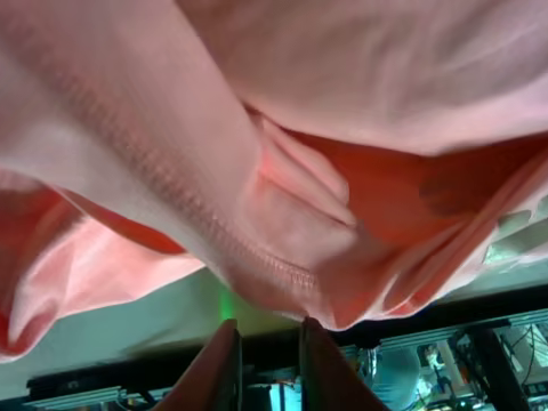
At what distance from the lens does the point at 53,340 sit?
0.911ft

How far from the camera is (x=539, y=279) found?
1.051 feet

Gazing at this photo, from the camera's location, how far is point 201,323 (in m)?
0.286

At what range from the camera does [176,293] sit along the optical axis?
9.25 inches

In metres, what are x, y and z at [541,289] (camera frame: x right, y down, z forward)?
(0.247, 0.078, 0.339)

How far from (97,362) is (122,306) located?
5.48 inches

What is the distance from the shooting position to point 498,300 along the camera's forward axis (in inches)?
13.68

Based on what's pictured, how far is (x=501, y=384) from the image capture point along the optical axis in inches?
15.05

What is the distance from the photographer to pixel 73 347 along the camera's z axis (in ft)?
0.974

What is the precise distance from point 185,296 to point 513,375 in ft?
1.160

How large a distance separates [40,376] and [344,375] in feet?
1.269

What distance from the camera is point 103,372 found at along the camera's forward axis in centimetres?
35.8

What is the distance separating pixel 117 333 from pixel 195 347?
0.078 metres

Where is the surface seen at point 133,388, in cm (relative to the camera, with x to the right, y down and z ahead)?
(-13.1, 17.0, 34.2)

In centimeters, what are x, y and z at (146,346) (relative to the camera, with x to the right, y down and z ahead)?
(-10.9, 12.1, 31.6)

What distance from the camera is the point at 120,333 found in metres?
0.283
